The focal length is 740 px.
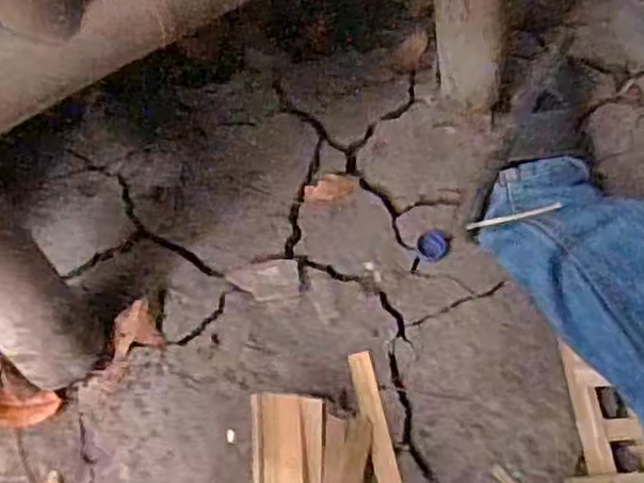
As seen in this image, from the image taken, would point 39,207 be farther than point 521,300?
Yes

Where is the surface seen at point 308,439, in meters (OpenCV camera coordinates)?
(-0.012, 0.179, 0.677)

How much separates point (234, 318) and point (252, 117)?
279mm

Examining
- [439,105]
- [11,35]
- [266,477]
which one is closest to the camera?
[11,35]

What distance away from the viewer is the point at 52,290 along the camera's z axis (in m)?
0.71

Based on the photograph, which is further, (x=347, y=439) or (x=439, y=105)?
(x=439, y=105)

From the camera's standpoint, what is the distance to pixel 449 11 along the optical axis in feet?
2.59

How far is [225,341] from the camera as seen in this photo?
0.79 m

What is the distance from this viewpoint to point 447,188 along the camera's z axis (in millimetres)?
845

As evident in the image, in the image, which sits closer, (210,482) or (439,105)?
(210,482)

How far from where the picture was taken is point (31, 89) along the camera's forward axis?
554 millimetres

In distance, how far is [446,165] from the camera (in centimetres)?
86.1

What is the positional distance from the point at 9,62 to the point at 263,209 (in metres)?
0.38

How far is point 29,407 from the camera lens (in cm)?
76.9

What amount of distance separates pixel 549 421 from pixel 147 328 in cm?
41.8

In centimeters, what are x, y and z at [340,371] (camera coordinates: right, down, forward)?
(1.9, 13.3, 76.3)

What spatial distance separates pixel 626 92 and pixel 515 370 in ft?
1.28

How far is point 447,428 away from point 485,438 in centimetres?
3.7

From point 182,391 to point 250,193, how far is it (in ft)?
0.80

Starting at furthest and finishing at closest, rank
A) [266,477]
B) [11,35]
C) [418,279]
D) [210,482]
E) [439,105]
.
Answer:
[439,105]
[418,279]
[210,482]
[266,477]
[11,35]

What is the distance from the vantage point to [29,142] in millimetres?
940

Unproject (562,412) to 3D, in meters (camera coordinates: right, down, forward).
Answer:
(0.233, 0.165, 0.718)

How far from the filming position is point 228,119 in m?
0.95
